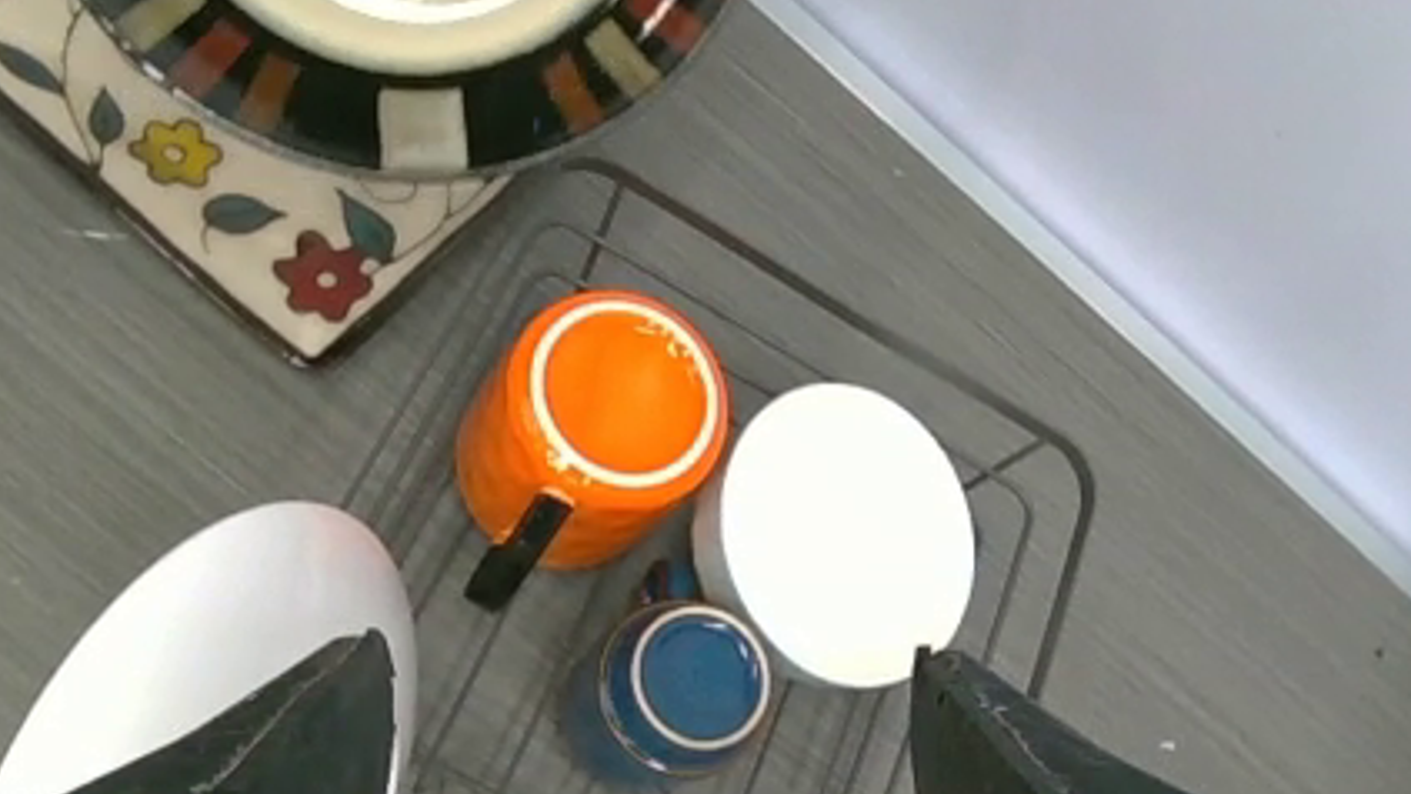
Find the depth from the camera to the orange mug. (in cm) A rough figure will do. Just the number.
46
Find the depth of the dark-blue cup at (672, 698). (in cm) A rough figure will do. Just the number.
44
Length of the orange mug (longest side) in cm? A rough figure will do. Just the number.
11
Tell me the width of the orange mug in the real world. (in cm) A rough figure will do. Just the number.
8
